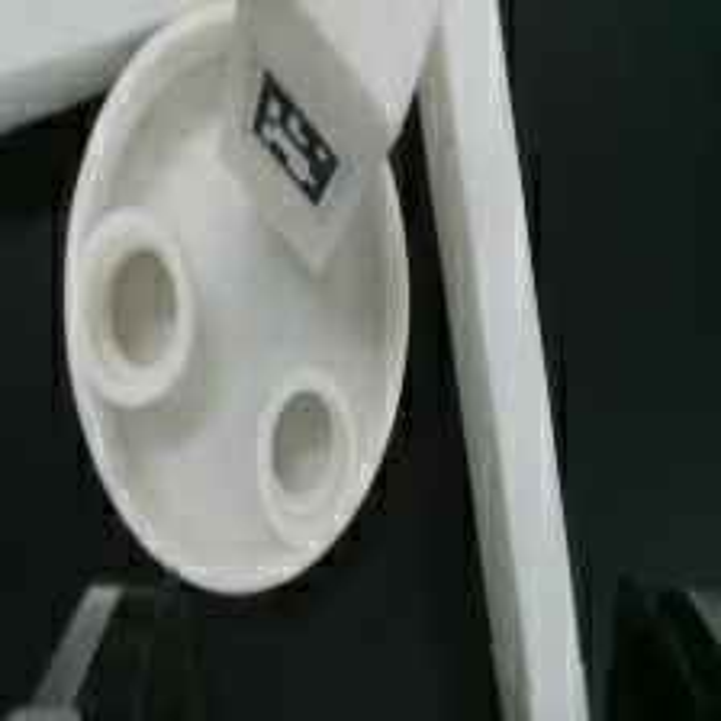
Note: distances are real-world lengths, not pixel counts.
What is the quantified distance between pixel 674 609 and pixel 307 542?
10.8 cm

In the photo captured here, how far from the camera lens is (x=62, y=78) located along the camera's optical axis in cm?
15.0

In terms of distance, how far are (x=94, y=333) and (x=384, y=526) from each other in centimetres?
10.8

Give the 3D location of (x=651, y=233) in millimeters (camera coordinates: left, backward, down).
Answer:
(-124, -221, -30)

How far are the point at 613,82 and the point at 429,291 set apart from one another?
95mm

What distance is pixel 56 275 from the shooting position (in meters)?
0.170

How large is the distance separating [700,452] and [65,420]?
25.9cm

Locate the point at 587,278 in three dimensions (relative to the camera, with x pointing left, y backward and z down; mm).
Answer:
(-93, -214, -18)

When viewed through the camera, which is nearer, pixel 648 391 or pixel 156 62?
pixel 156 62

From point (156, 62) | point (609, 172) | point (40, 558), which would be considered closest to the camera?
point (156, 62)

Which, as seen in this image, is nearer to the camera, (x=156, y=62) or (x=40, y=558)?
(x=156, y=62)

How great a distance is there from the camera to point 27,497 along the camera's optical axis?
17.0 cm

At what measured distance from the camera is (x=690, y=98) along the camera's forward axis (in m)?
0.223

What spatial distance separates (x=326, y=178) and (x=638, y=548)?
17.8 cm

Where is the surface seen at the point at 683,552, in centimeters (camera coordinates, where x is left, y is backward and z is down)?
(-14.4, -23.0, 5.0)

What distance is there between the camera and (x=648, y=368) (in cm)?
22.3

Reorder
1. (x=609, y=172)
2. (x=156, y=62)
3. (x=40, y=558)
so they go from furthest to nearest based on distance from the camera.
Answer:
1. (x=609, y=172)
2. (x=40, y=558)
3. (x=156, y=62)

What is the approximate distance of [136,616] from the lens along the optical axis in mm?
75

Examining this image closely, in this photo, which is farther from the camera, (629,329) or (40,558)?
(629,329)

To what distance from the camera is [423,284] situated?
19.9cm

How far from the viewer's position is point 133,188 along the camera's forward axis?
6.45 inches

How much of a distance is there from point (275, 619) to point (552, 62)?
0.543 feet

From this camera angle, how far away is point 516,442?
177 mm
